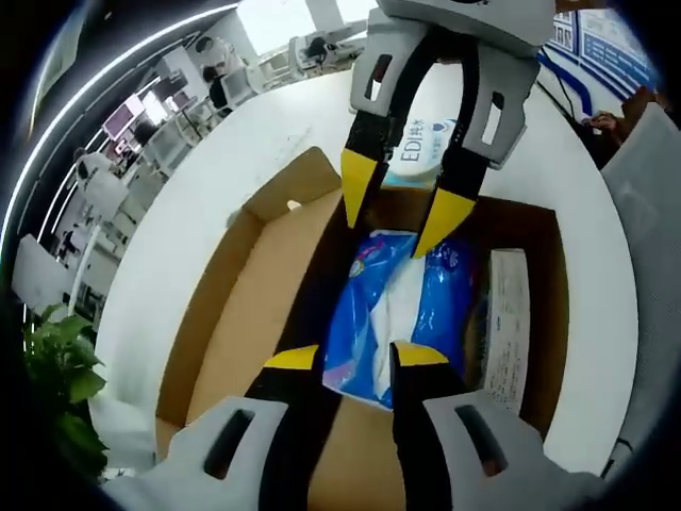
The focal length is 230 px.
whether the open box at [229, 319] is farther from the viewer than the spot at [310, 54]
[a] No [b] Yes
=> [a] No
closer one? the spot at [334, 322] / the spot at [177, 153]
[a] the spot at [334, 322] [b] the spot at [177, 153]
=> [a] the spot at [334, 322]
Which of these two is further from the camera: the spot at [294, 219], the spot at [279, 344]?
[a] the spot at [279, 344] [b] the spot at [294, 219]
=> [b] the spot at [294, 219]
Give me the range from the camera to the spot at [487, 384].
[a] 19.1 cm [b] 8.8 cm [c] 41.4 cm
=> [b] 8.8 cm
The spot at [381, 343] — depth?
[a] 13.1 cm [b] 6.9 cm [c] 3.6 cm [d] 24.9 cm
=> [a] 13.1 cm
